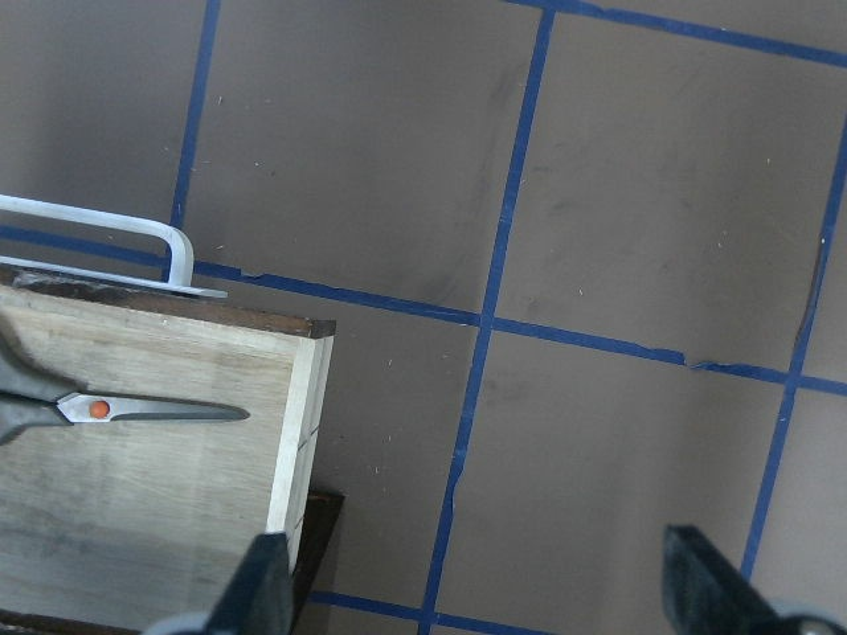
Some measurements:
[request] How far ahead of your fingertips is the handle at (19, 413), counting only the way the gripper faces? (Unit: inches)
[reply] Something like 7.0 inches.
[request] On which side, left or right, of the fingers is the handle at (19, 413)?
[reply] Left!
